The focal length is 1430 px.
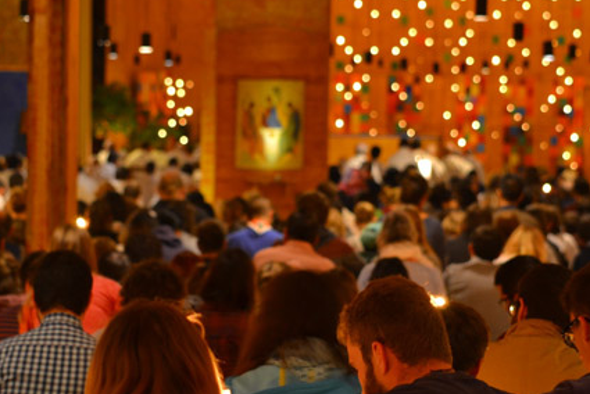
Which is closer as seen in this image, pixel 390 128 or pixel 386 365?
pixel 386 365

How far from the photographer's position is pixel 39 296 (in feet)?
16.5

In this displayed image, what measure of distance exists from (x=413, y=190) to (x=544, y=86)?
18.1 m

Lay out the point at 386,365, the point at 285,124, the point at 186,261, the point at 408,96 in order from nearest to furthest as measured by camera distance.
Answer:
the point at 386,365
the point at 186,261
the point at 285,124
the point at 408,96

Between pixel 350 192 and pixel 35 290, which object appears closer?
pixel 35 290

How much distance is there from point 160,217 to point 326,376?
682 cm

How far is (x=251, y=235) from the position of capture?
10371 millimetres

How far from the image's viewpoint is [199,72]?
3444 cm

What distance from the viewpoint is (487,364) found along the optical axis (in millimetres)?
4803

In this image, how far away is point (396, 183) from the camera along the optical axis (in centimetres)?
1854

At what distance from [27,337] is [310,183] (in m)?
14.7

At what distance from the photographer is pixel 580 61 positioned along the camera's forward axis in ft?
97.9

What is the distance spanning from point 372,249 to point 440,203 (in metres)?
3.70

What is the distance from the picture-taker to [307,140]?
19.2 meters

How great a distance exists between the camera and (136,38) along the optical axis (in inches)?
1360

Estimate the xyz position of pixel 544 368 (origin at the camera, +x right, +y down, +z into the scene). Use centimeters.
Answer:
(83, 57, 472)

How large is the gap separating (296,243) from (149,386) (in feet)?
20.6

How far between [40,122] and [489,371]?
20.8ft

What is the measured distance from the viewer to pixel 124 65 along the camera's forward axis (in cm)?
3456

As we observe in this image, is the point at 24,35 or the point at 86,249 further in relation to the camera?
the point at 24,35

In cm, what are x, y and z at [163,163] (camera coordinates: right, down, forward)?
(-237, -61, 2564)

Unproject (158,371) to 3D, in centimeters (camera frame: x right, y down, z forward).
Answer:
(-25, 32, 262)

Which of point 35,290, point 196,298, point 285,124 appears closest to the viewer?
point 35,290
